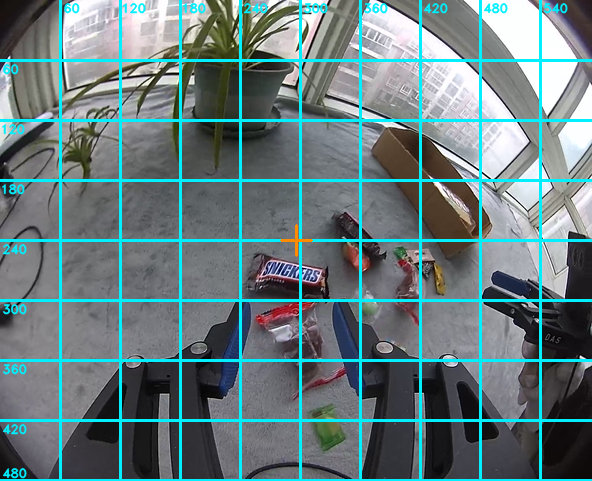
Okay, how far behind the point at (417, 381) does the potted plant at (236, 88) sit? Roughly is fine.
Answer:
167 millimetres
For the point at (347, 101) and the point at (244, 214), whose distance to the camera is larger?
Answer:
the point at (347, 101)
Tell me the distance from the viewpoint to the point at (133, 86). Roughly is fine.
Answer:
309 millimetres
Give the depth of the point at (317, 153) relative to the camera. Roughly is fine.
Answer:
337 millimetres
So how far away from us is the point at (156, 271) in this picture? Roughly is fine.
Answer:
184 millimetres
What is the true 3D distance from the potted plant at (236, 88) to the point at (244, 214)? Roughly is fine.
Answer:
162 millimetres
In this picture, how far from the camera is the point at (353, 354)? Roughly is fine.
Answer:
75 millimetres
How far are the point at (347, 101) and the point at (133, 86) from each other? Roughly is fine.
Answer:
498 millimetres
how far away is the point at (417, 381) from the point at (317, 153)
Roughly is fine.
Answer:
338 millimetres
